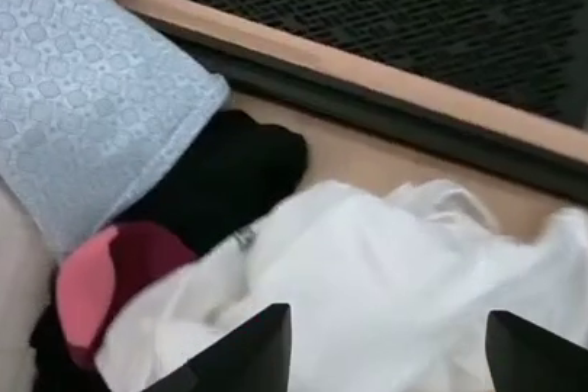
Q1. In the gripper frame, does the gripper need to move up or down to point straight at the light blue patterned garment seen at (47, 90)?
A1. up

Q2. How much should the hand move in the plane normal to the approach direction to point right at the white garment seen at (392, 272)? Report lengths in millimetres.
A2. right: 10 / down: 29

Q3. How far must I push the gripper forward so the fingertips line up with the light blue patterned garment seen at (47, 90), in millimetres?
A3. 104

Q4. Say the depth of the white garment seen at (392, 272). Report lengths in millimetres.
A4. 211

